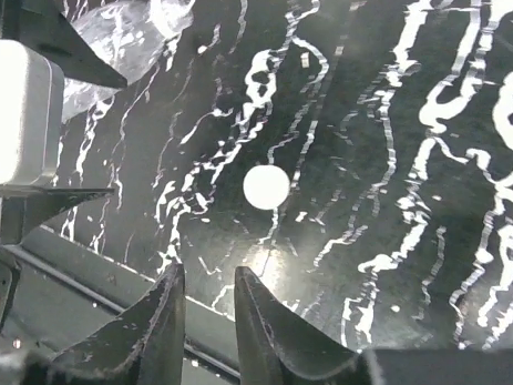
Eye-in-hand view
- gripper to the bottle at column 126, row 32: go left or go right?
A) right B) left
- B
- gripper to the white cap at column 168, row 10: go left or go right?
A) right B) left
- B
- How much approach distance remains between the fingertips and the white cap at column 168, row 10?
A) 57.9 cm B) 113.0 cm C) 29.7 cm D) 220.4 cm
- C
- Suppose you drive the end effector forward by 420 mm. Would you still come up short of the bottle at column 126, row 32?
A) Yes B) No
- B
